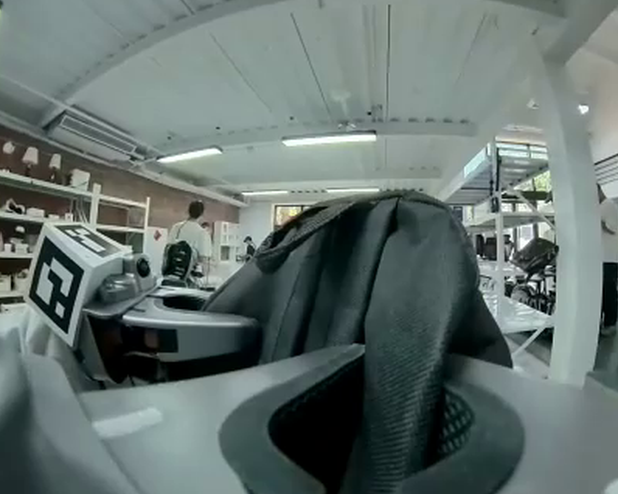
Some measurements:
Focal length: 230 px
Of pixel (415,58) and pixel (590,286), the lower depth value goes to pixel (590,286).
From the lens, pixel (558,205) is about 0.97 m away.
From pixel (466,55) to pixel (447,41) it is 0.25 m.
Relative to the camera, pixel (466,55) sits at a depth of 1.32 m.
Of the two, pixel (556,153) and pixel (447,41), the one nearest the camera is pixel (556,153).
